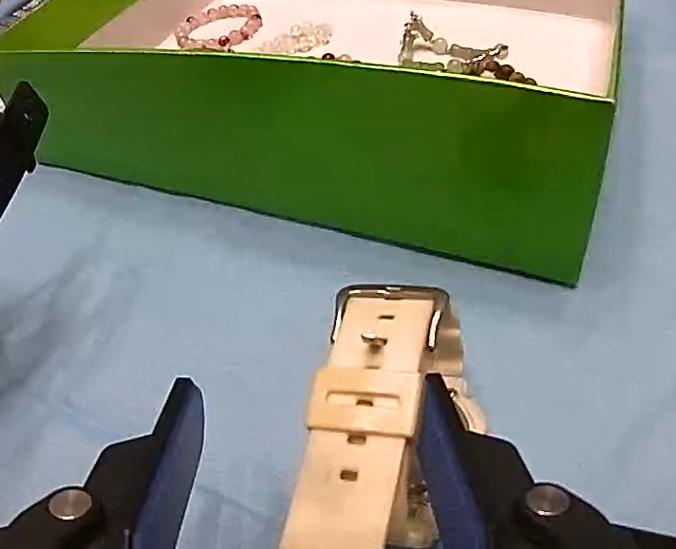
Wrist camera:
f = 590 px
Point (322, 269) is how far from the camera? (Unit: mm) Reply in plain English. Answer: I'd say 208 millimetres.
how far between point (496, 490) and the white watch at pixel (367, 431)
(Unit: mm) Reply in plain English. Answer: Roughly 31 millimetres.
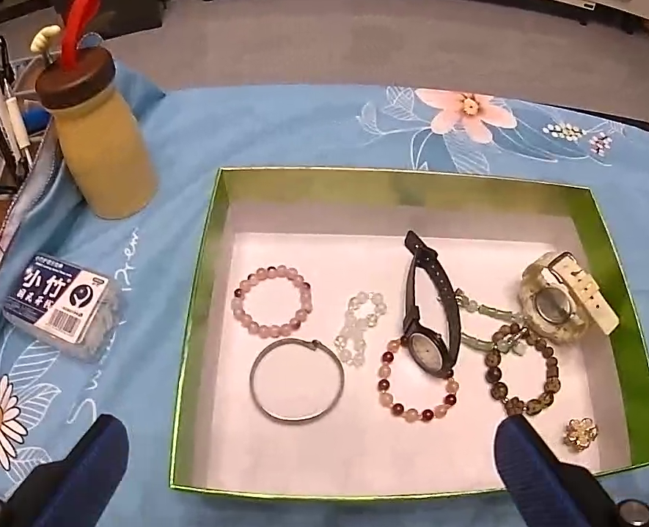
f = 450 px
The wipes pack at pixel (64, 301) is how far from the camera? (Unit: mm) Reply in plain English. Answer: I'd say 280 millimetres.
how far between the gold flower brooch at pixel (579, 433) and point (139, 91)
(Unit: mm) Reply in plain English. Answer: Roughly 481 millimetres.
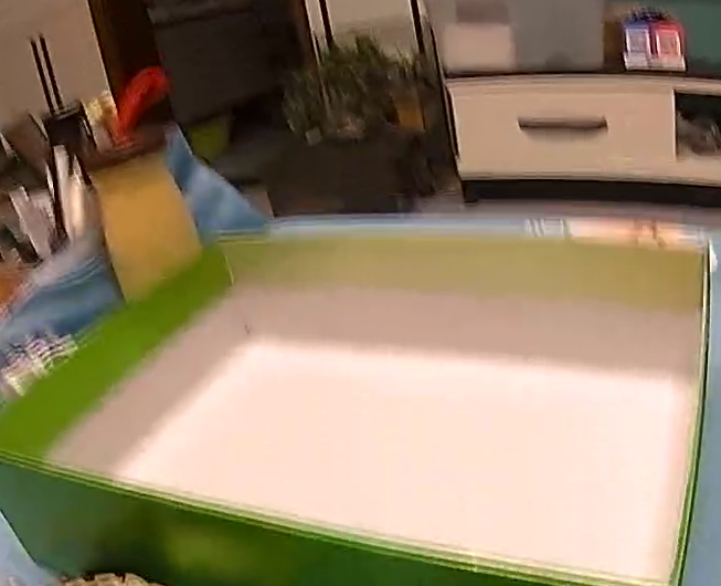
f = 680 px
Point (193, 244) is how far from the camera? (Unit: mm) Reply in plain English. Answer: I'd say 507 millimetres.
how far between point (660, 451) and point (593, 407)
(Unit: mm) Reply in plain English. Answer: Roughly 44 millimetres.
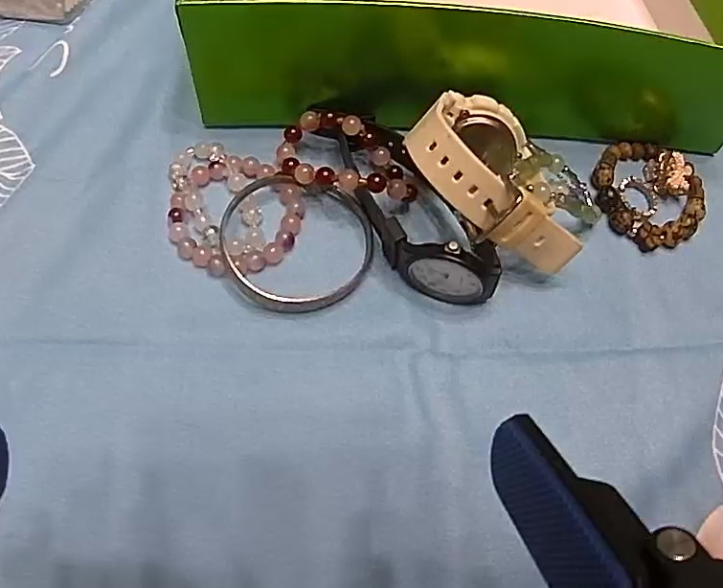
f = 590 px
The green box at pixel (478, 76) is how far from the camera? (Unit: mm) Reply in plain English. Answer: I'd say 231 millimetres.
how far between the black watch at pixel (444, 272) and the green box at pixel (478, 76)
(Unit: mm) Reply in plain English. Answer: Roughly 85 millimetres.
